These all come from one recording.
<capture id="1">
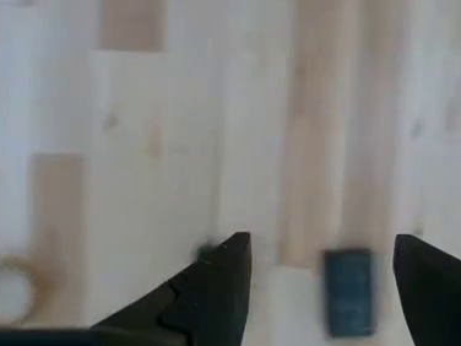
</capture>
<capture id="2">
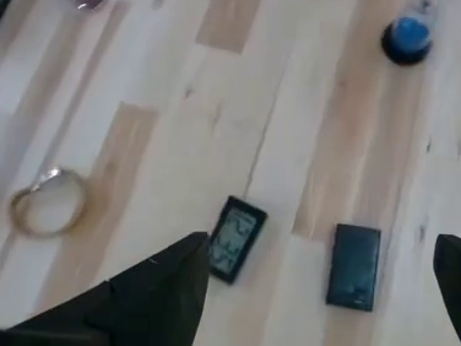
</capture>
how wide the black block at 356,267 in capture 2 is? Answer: Around 3.5cm across.
